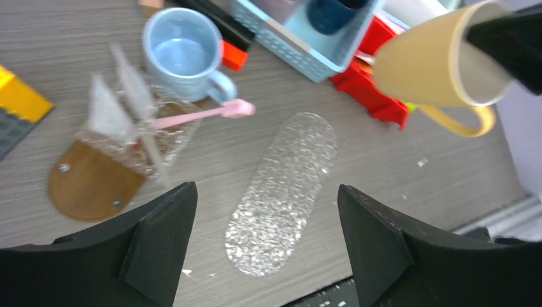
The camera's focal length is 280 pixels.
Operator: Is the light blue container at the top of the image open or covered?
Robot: The light blue container is open at the top.
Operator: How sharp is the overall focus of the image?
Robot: Somewhat soft and blurry.
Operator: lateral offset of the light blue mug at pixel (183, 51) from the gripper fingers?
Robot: Looks like 5 inches left.
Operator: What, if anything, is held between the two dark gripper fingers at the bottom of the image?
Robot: Nothing is held between the two dark fingers at the bottom of the image.
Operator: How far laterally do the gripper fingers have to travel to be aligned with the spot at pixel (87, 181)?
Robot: About 9 inches left, I think.
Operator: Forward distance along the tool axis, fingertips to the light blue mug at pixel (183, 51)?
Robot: Roughly 12 inches ahead of the tips.
